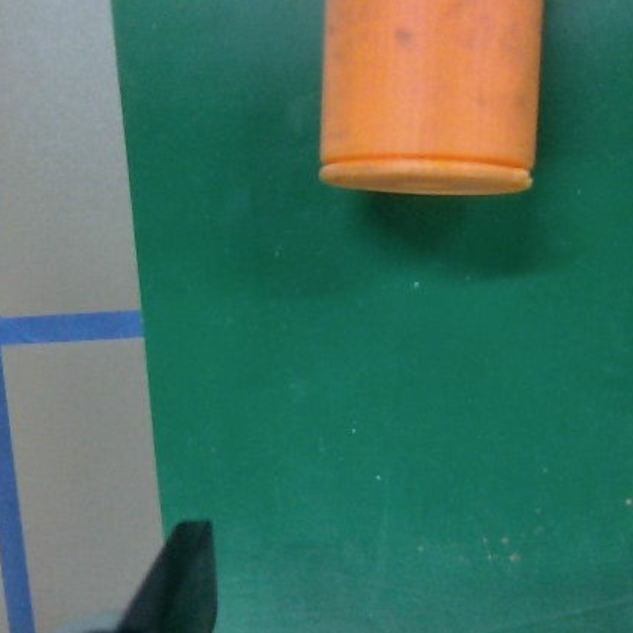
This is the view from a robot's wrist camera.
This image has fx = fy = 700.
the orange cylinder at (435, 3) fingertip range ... 11.4cm
